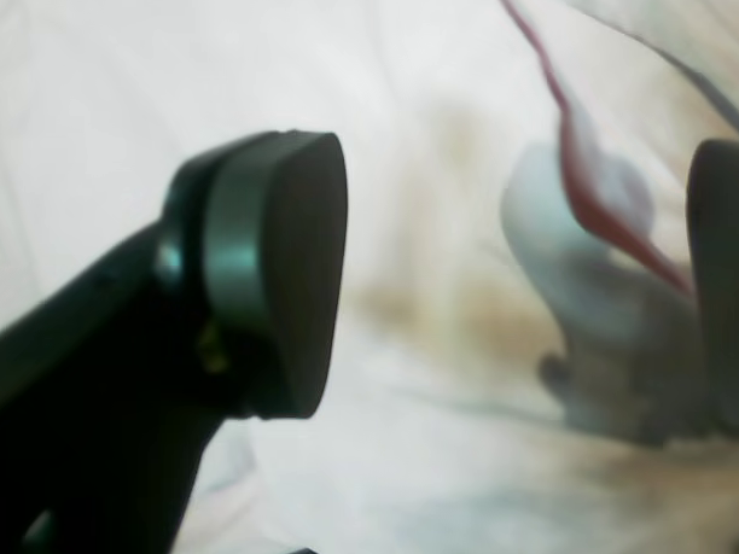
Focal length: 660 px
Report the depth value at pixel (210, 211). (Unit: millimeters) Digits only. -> 81
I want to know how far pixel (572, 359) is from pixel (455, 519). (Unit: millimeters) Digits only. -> 82
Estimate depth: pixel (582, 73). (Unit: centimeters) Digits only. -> 17.4
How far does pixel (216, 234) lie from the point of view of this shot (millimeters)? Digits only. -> 80
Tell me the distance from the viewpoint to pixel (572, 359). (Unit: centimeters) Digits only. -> 20.1
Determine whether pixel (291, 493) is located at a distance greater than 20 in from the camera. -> no
